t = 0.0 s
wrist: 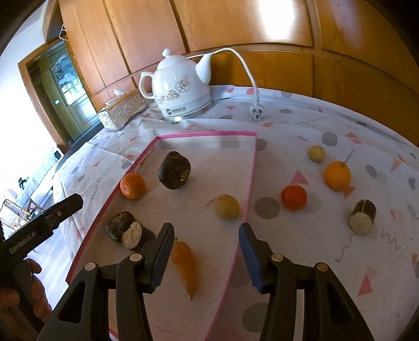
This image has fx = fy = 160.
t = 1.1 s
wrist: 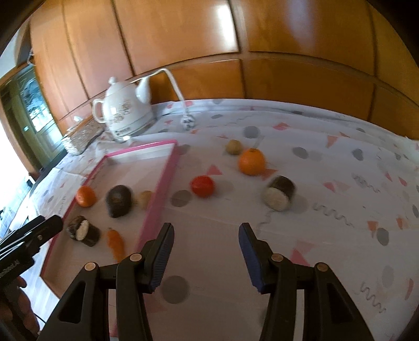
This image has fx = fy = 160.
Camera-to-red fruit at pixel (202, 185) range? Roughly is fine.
around 203 mm
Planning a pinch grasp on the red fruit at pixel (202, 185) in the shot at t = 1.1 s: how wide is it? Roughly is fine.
around 32 mm
